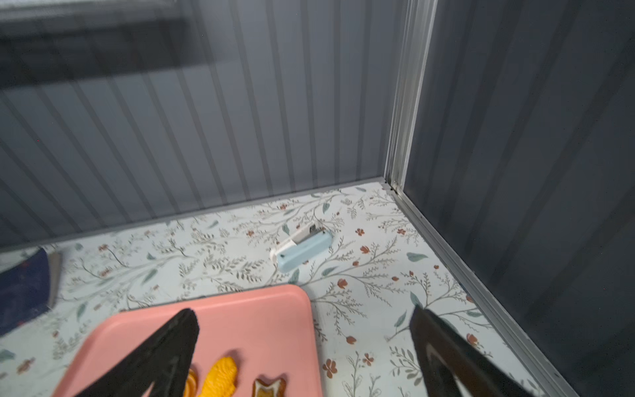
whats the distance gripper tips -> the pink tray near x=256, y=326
It's 24.3 cm.

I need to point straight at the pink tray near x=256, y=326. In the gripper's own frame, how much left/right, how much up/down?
It's 7.0 cm to the left and 19.2 cm down.

